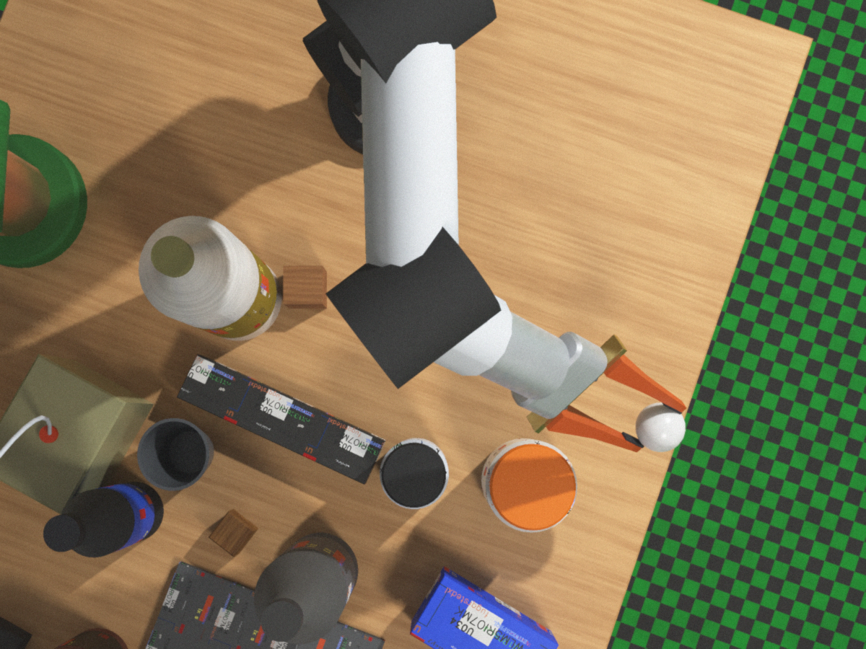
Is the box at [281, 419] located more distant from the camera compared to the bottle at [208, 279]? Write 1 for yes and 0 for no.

1

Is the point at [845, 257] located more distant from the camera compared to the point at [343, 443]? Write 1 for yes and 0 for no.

1

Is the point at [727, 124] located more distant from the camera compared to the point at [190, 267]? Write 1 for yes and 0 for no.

1

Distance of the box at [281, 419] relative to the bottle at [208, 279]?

0.258 metres

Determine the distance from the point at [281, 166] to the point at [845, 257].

1.118 metres

